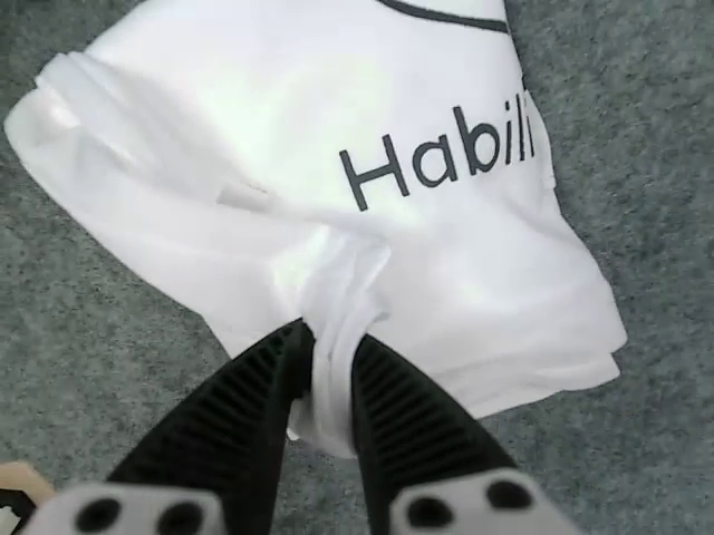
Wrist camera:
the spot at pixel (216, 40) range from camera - 15.1 cm
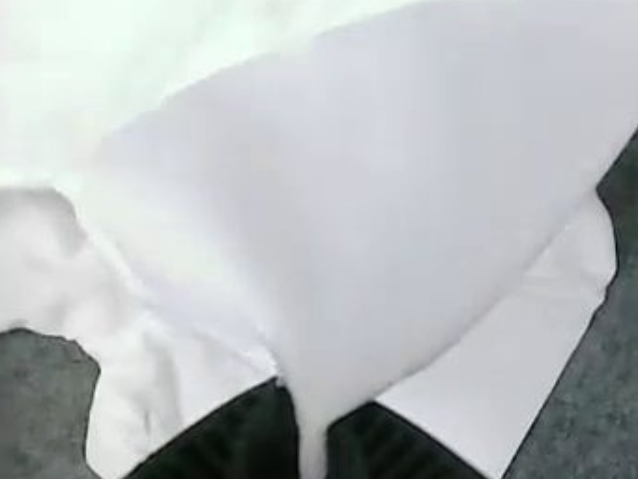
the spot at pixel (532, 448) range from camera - 23.6 cm
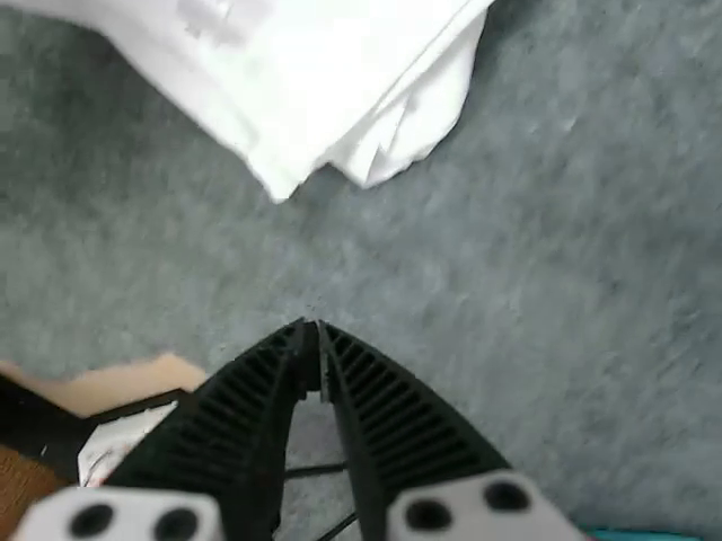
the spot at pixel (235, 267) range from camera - 23.4 cm
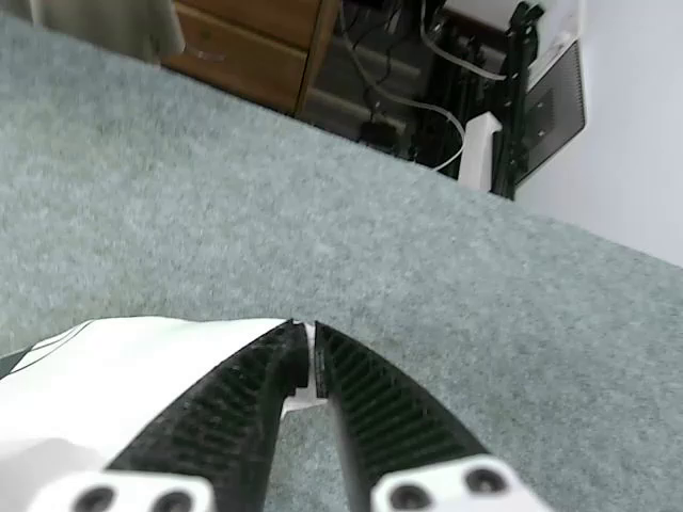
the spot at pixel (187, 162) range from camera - 37.2 cm
